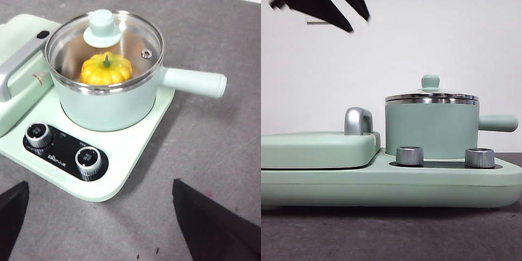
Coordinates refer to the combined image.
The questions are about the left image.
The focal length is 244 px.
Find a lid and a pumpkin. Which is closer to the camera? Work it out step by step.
Lid: pixel (103, 41), depth: about 30.2 cm
Pumpkin: pixel (106, 68), depth: about 35.5 cm
Comparison: 30.2 < 35.5
Closer: lid
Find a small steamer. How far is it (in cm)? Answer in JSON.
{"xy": [108, 104], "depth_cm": 30.5}
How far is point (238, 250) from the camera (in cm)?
7.2
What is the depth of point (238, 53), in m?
0.508
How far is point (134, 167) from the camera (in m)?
0.380
